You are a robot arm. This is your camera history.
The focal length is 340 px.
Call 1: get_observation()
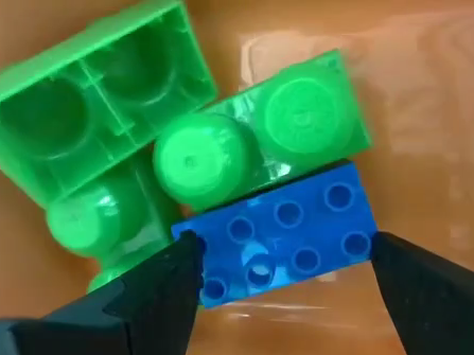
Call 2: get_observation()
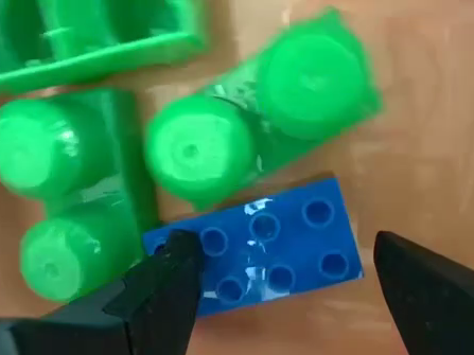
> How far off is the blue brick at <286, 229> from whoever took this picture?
Around 9.4 centimeters
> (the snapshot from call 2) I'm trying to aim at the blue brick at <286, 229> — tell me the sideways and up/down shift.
Left by 0.2 centimeters, then up by 1.4 centimeters
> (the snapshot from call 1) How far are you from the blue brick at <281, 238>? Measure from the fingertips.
Around 1.2 centimeters
